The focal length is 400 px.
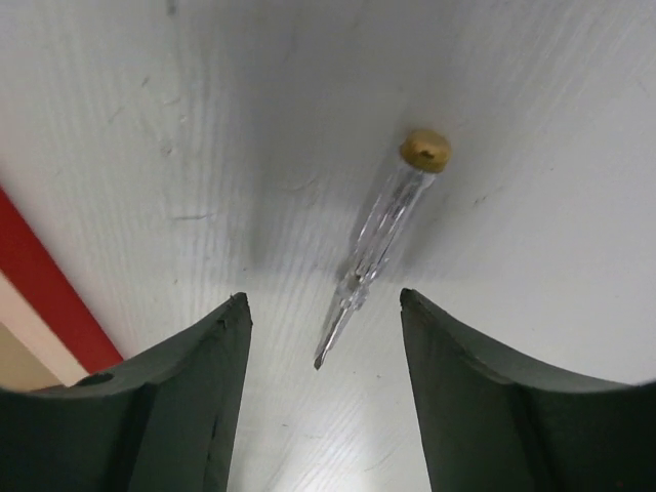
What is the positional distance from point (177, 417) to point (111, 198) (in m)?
0.084

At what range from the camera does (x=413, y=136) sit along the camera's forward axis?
0.365 ft

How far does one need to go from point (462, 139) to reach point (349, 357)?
0.403 feet

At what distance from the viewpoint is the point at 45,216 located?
13.6 centimetres

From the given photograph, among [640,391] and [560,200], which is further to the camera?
[560,200]

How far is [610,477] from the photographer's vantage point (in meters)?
0.043

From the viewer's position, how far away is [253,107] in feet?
0.356

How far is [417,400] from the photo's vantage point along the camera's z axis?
0.398ft

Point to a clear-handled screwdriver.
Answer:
(379, 236)

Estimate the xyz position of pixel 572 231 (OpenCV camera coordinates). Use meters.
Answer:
(0.088, -0.007, 0.140)

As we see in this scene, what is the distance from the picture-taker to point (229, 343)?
0.374 feet

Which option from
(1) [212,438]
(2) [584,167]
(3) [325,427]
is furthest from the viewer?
(3) [325,427]

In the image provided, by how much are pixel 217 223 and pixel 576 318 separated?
16.0 centimetres

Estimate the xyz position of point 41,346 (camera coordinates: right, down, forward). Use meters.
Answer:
(-0.118, 0.041, 0.167)

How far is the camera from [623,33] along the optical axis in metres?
0.096

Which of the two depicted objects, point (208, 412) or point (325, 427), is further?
point (325, 427)

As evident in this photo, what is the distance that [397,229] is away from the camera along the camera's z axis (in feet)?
0.455

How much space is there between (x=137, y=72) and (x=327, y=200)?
0.064 m
